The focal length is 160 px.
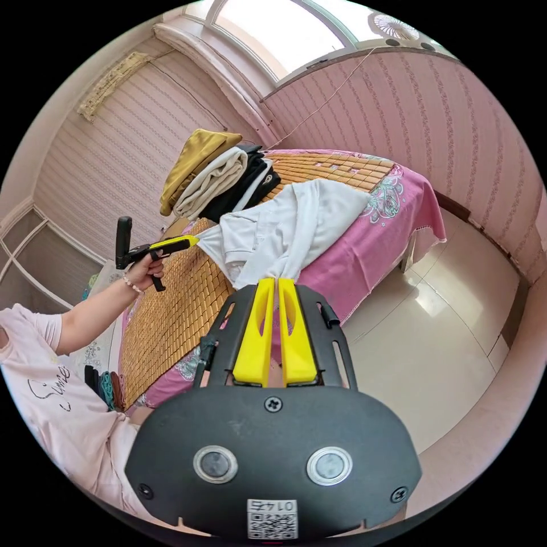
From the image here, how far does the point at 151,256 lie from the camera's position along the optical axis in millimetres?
285
